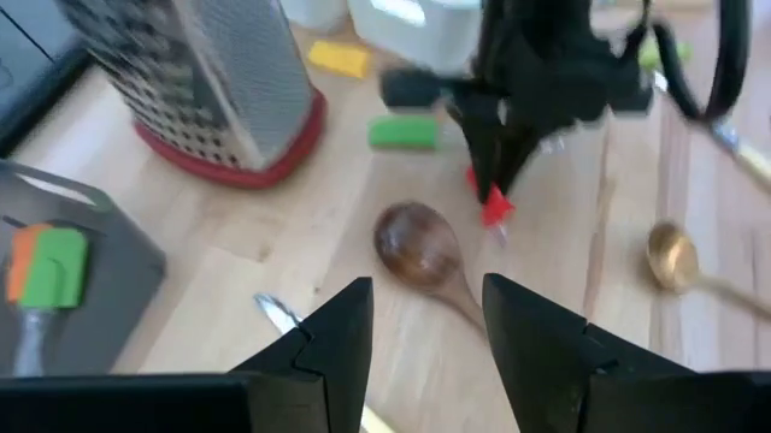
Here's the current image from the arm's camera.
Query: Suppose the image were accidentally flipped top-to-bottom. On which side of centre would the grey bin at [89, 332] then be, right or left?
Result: left
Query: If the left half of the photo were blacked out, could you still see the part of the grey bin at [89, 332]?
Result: no
